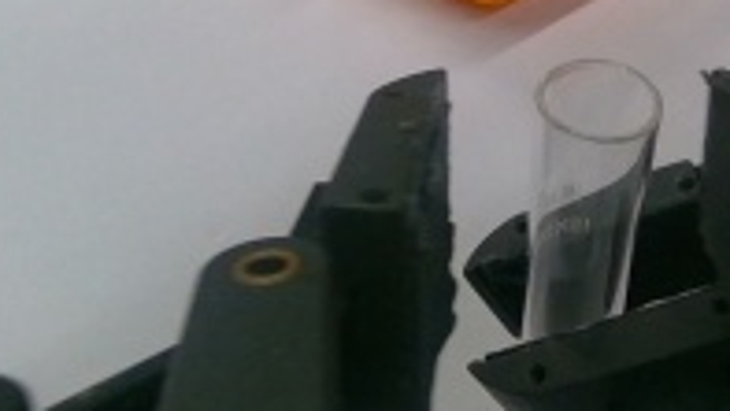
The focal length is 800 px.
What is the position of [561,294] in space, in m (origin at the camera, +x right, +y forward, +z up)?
(0.030, 0.120, -0.013)

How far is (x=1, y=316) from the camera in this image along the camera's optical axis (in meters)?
0.235

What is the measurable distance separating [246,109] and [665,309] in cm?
20.8

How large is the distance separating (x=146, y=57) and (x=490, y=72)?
0.411 feet

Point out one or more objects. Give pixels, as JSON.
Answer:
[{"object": "clear test tube", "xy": [594, 179]}]

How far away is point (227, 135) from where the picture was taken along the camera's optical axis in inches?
10.87

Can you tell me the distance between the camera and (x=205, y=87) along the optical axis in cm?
29.1

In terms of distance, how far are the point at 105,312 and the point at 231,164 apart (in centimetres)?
6.0

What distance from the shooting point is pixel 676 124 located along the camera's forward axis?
28.1 centimetres

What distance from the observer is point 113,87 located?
29.1cm

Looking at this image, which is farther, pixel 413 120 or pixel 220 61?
pixel 220 61

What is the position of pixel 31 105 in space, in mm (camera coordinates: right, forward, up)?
(-109, 284, 34)

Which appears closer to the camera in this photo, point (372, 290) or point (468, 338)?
point (372, 290)

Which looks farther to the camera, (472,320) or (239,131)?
(239,131)

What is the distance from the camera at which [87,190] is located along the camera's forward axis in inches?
10.31

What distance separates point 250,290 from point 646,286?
7.2 centimetres

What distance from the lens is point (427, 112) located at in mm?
99

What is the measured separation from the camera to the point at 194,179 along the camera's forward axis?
265 mm
